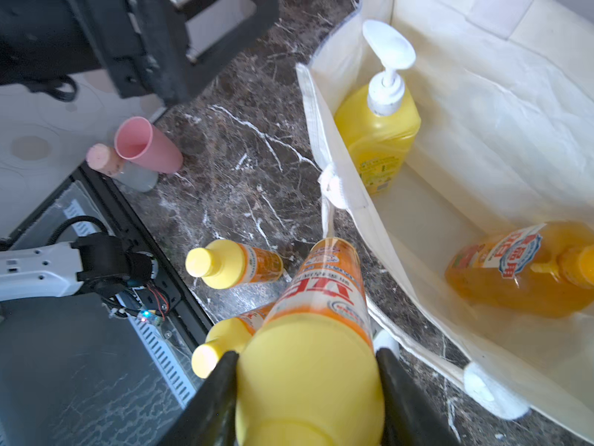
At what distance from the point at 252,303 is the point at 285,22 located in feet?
1.912

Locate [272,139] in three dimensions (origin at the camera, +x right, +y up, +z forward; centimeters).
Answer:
(-5.0, 16.4, 52.8)

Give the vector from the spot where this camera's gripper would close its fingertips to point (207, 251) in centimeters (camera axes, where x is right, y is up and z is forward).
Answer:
(-9.4, 2.4, 15.9)

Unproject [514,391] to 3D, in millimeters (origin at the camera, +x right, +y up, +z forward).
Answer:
(138, -100, 152)

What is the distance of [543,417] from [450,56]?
49.4 centimetres

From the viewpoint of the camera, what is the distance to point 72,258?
14.65 inches

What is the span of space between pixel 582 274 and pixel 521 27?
0.192 metres

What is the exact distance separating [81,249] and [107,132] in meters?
0.343

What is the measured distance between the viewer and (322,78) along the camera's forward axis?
22.1 centimetres

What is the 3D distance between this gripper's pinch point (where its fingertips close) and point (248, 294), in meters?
0.406

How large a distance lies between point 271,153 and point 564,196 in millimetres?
443

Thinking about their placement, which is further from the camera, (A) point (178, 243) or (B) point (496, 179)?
(A) point (178, 243)

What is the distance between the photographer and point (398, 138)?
0.276 m

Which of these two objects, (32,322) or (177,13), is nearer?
(177,13)

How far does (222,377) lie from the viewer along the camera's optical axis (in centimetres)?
7.9

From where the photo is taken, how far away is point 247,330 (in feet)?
0.926

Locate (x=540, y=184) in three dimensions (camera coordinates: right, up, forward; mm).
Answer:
(261, 38, 255)

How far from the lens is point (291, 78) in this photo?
546mm

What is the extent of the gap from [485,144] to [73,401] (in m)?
0.809

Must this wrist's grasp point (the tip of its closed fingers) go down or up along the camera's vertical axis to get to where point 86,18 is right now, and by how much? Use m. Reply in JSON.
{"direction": "up", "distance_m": 0.137}

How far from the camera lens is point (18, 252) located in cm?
34.1

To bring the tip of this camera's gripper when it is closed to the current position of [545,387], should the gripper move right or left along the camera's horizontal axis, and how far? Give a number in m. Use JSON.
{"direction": "right", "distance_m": 0.191}

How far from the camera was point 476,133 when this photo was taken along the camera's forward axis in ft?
0.906

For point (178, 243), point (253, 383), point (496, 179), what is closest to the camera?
point (253, 383)

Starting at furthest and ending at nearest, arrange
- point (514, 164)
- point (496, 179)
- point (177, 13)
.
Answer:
1. point (496, 179)
2. point (514, 164)
3. point (177, 13)

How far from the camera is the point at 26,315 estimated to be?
56.9cm

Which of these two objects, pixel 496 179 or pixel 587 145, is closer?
pixel 587 145
